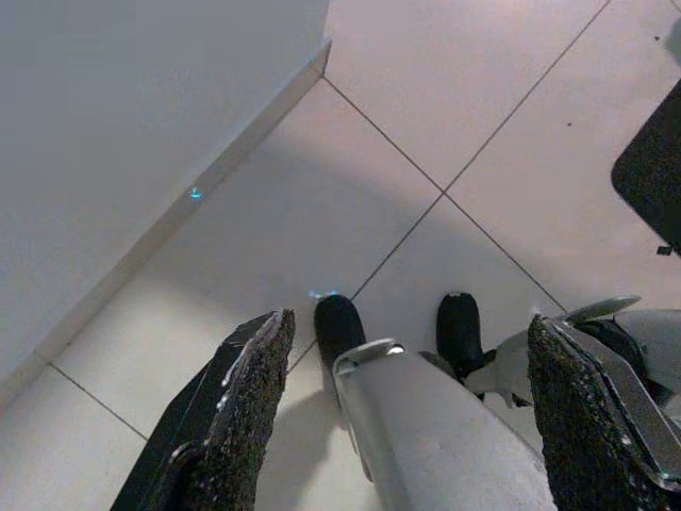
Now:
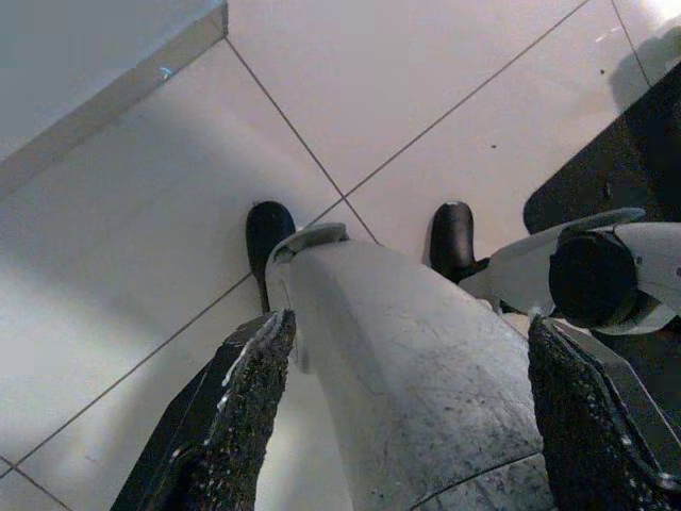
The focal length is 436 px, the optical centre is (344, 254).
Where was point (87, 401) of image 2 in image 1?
hidden
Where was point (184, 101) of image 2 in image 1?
[297, 133]
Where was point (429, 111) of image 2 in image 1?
[502, 104]
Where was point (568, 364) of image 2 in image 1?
on the gripper
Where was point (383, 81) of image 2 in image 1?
[456, 87]
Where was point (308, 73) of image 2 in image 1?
[392, 93]
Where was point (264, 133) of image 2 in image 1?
[365, 148]
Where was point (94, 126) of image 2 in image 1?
[232, 164]
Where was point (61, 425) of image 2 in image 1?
hidden
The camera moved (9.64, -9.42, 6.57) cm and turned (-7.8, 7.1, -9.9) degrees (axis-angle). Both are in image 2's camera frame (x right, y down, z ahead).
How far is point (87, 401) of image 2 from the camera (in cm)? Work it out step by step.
Match in image 1: hidden, so can't triangulate
Depth by eye ≈ 56.2 cm
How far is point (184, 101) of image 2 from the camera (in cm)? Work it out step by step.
Match in image 1: (297, 133)
Lens distortion: small
Corrected for the turn = (297, 133) rotated by (7.8, -7.1, 9.9) degrees = (266, 52)
Shift in x = 266 − 184 = 82 px
Pixels from centre = 266 − 344 = -78 px
Depth = (focal length × move right − pixels from centre × move ahead) / shift = (436 × 9.64 − (-78) × 6.57) / 82 = (4203.04 − (-512.46)) / 82 = 4715.5 / 82 = 57.5 cm
